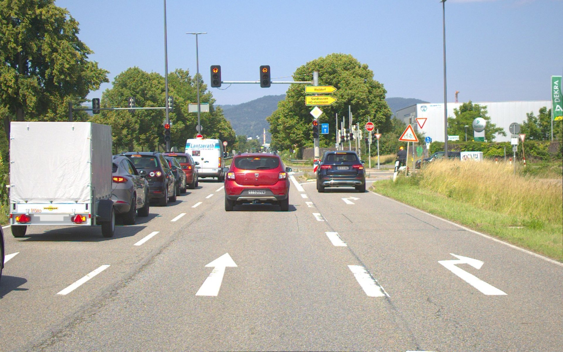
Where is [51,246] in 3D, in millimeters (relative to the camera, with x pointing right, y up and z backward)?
(-3750, -1218, -16537)

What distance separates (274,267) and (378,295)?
9.50 feet

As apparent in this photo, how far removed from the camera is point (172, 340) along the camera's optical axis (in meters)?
8.26

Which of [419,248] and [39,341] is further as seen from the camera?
[419,248]

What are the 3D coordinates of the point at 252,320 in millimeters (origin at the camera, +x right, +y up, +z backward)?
(-245, -1349, -9203)

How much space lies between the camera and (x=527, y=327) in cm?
893

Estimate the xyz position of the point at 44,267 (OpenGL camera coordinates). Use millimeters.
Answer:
(-3179, -1275, -13558)

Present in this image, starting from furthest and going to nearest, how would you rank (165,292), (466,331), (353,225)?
(353,225)
(165,292)
(466,331)

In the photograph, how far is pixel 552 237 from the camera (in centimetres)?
1712

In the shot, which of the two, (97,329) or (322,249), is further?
(322,249)

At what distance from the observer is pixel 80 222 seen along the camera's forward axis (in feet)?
56.6

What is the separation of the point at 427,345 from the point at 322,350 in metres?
0.89

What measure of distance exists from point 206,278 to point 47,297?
89.1 inches

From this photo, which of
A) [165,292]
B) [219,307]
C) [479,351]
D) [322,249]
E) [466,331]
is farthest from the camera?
[322,249]

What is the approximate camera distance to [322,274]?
12.8 metres

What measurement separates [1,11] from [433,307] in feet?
244

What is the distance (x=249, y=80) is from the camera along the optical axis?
64193mm

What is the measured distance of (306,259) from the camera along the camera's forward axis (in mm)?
14654

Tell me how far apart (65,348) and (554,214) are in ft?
58.5

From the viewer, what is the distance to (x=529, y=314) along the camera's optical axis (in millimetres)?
9638

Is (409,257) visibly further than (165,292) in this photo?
Yes

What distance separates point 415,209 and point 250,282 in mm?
15645

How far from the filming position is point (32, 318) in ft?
30.6
